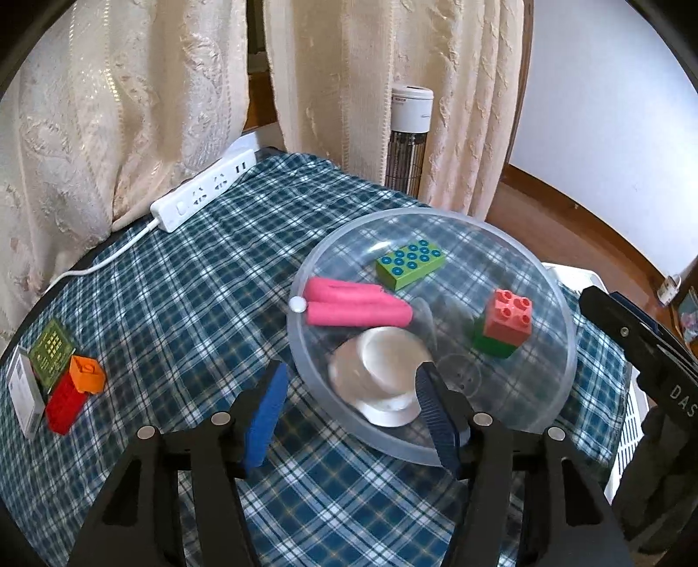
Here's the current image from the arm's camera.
Q: Measure how far pixel (450, 393) and pixel (484, 355) are from each other. (in millimetres) No need to be exact. Just the number.
A: 123
Q: What depth would a depth sensor at the camera report for pixel (484, 355) in millimetres? No need to be exact. Just the number.
A: 188
Q: From pixel (244, 299), how far is pixel (155, 212) in millimetres? No need to be exact. Just the number.
A: 206
Q: Could you estimate how far pixel (535, 422) is from the camera in millimetres? No need to be exact. Just the number.
A: 120
Q: Depth to pixel (155, 212), please. (in millimetres) No need to be exact. Just the number.
A: 275
Q: Which object lies further away from the lens, pixel (450, 393) or pixel (135, 274)?
A: pixel (135, 274)
Q: Identify the one closer to the camera: pixel (244, 299) or pixel (300, 391).
A: pixel (300, 391)
